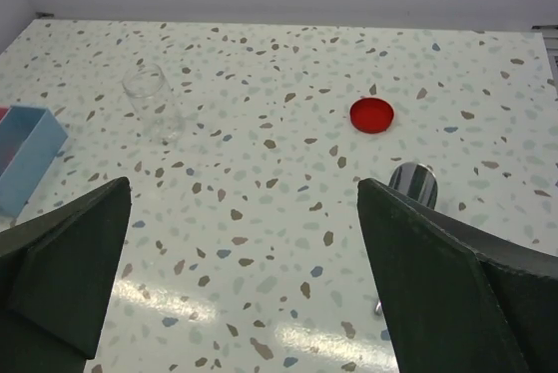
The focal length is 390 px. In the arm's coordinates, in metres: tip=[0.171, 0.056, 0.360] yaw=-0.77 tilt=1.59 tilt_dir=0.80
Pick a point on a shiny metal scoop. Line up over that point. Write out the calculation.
Shiny metal scoop: pixel (412, 180)
Going straight down, the gripper lands at: (308, 369)
Gap right in the image ≈ 0.144 m
Gap up in the image ≈ 0.177 m
Image right, in the arm's axes = (cos(yaw), sin(yaw)) = (cos(-0.77), sin(-0.77)) = (0.718, -0.696)
Image up, in the arm's axes = (-sin(yaw), cos(yaw)) = (0.696, 0.718)
Move = gap right × image right + gap up × image up = 0.144 × (0.718, -0.696) + 0.177 × (0.696, 0.718) = (0.227, 0.027) m
New position = tip + move = (0.171, 0.056) + (0.227, 0.027) = (0.398, 0.083) m
Length of the move = √(0.227² + 0.027²) = 0.229 m
Lined up to begin with (within 0.02 m)? 0.229 ≥ 0.02, so no
